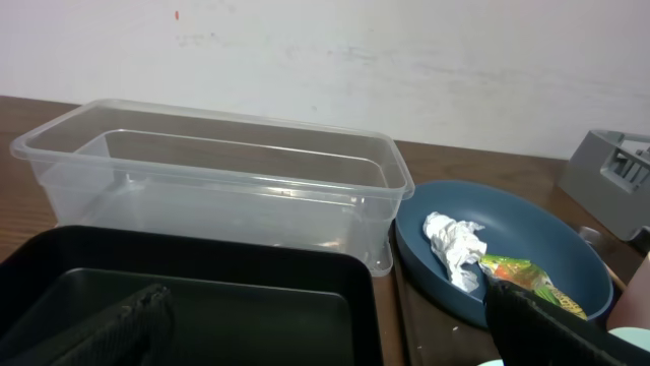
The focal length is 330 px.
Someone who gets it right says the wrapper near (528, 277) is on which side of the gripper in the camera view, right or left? right
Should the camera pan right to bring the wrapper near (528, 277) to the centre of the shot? yes
